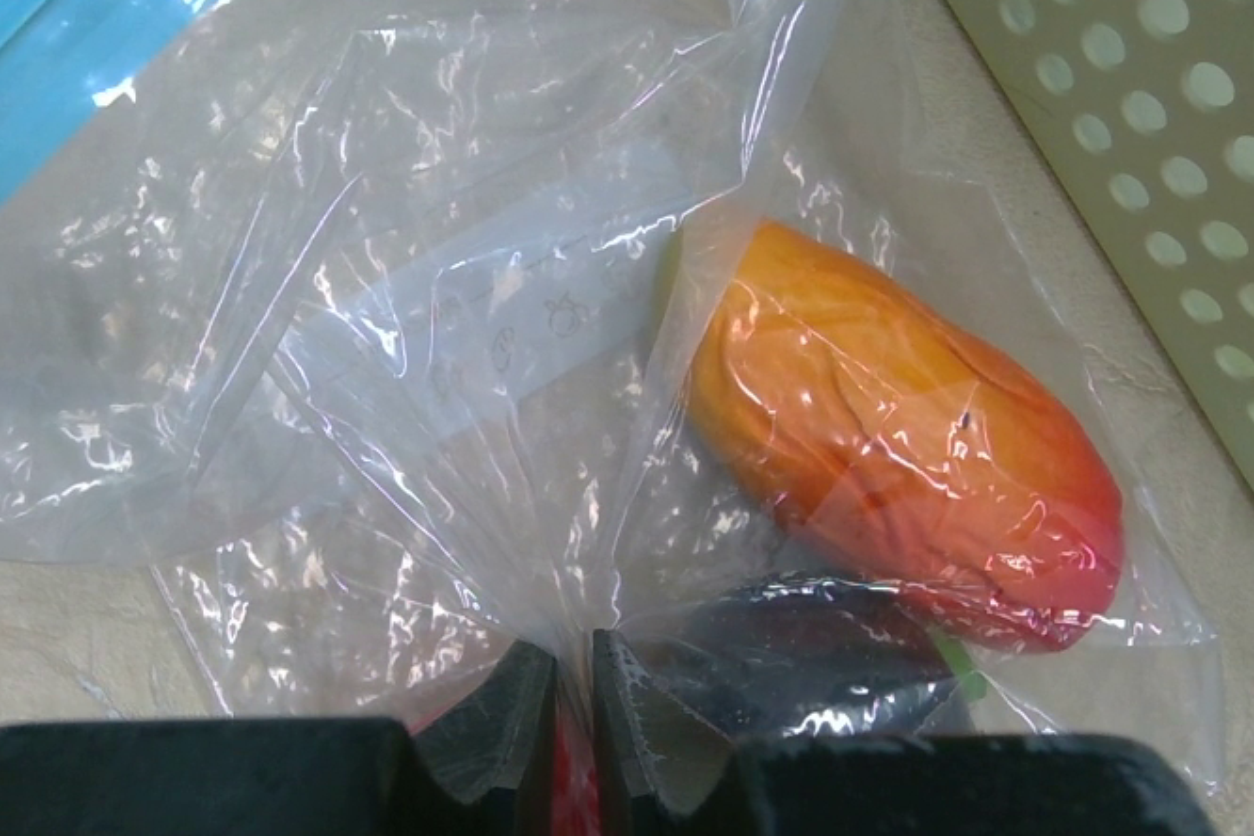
The orange-red fruit: how long (cm)? Leave out the unit.

9.0

Would the orange-red fruit make it through a 2.1 centimetres-wide passage? Reply YES or NO.

NO

Guess how far the dark aubergine is from the lens. Report lengths in cm. Leave out the unit.

15.0

